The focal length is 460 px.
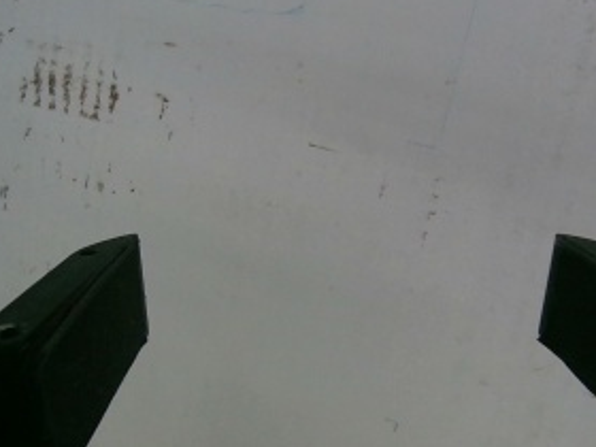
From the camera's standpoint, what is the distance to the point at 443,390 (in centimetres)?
24.3

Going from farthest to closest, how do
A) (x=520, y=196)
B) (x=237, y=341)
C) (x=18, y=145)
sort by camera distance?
(x=18, y=145)
(x=237, y=341)
(x=520, y=196)

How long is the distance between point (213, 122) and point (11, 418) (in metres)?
0.22

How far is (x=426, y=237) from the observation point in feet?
0.78

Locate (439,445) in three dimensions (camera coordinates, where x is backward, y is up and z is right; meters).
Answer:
(-0.246, -0.120, 0.076)

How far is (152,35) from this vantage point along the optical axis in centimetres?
26.9

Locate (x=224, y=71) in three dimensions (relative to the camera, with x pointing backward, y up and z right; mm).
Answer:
(-259, 85, -41)

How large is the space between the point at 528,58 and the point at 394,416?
0.20 metres

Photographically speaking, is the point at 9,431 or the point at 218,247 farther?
the point at 218,247

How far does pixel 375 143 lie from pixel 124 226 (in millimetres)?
159

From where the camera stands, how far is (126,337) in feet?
0.29

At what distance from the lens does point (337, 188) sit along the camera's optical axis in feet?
0.81

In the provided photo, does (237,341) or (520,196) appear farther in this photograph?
(237,341)

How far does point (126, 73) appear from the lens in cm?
27.5

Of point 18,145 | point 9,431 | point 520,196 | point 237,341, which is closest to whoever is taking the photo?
point 9,431

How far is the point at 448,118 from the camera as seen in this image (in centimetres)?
23.1

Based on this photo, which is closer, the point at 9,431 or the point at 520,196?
the point at 9,431

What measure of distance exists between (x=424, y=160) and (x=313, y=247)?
0.07 m

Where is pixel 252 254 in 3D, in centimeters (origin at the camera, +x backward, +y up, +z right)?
(-26.4, -1.8, -2.6)

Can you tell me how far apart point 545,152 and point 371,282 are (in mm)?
107

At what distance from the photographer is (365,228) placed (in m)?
0.25

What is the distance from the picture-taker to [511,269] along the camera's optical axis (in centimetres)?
22.9
